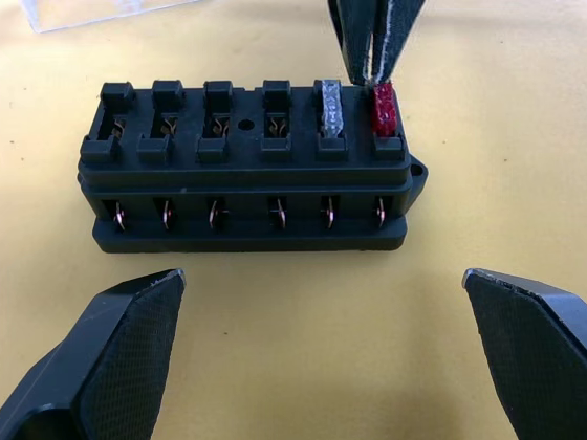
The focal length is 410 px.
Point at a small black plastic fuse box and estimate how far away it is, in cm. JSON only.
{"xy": [249, 168], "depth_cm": 11.4}
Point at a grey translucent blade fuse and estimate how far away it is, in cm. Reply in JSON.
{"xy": [328, 108], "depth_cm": 11.9}
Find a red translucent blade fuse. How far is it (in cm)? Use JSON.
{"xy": [383, 108], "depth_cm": 11.7}
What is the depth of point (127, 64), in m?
0.181
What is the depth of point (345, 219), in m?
0.126
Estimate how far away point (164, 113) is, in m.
0.129
